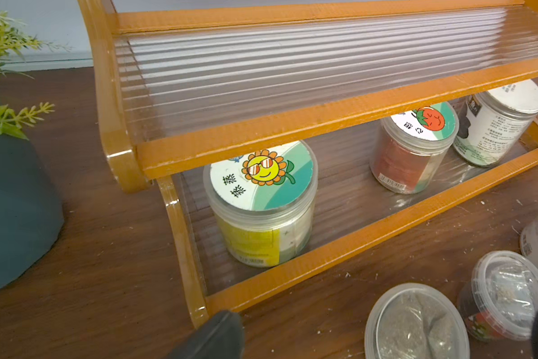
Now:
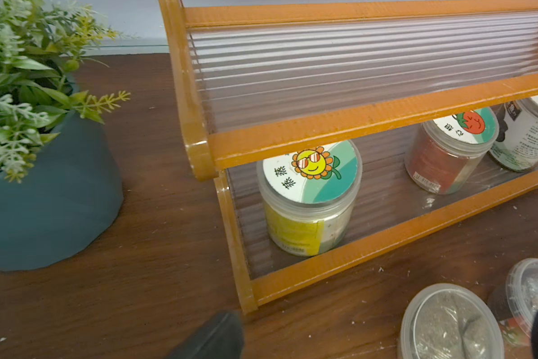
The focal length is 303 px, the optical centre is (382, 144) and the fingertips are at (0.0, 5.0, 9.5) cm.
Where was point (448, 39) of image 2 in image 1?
[405, 37]
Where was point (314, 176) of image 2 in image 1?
[266, 182]
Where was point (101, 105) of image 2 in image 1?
[21, 120]
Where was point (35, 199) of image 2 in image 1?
out of view
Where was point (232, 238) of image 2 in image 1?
[184, 253]
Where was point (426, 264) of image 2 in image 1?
[395, 265]
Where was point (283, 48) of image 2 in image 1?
[228, 52]
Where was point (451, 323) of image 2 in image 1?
[415, 323]
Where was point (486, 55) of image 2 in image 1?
[444, 51]
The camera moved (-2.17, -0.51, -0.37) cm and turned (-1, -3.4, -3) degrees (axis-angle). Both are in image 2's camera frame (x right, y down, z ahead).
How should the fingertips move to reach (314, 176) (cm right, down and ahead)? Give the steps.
Match in image 1: (266, 182)
Lens distortion: small
With the camera's turn undone = (266, 182) rotated by (1, 3.4, 3) degrees = (285, 170)
Shift in x = 285 − 314 = -29 px
Pixels from centre = 285 − 382 = -97 px
Depth = (focal length × move right − pixels from centre × move ahead) / shift = (303 × (-2.17) − (-97) × (-0.37)) / (-29) = (-657.51 − 35.89) / (-29) = -693.4 / (-29) = 23.9 cm
Right of the camera = (x − centre x) × depth / focal length = (314 − 382) × 23.9 / 303 = -5.4 cm
Down from the camera = (y − centre y) × depth / focal length = (176 − 144) × 23.9 / 303 = 2.5 cm
Offset = (right, down, depth) − fingertips = (-5.4, 2.5, 23.9) − (0.0, 5.0, 9.5) = (-5.4, -2.5, 14.4) cm
Between the fingers? no
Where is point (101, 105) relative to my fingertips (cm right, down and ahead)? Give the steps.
Match in image 1: (21, 120)
Lens distortion: small
With the camera's turn undone = (21, 120) rotated by (1, 3.4, 3) degrees = (63, 99)
Shift in x = 63 − 101 = -38 px
Pixels from centre = 63 − 382 = -319 px
Depth = (focal length × move right − pixels from centre × move ahead) / shift = (303 × (-2.17) − (-319) × (-0.37)) / (-38) = (-657.51 − 118.03) / (-38) = -775.54 / (-38) = 20.4 cm
Right of the camera = (x − centre x) × depth / focal length = (101 − 382) × 20.4 / 303 = -18.9 cm
Down from the camera = (y − centre y) × depth / focal length = (105 − 144) × 20.4 / 303 = -2.6 cm
Offset = (right, down, depth) − fingertips = (-18.9, -2.6, 20.4) − (0.0, 5.0, 9.5) = (-18.9, -7.6, 10.9) cm
Between the fingers? no
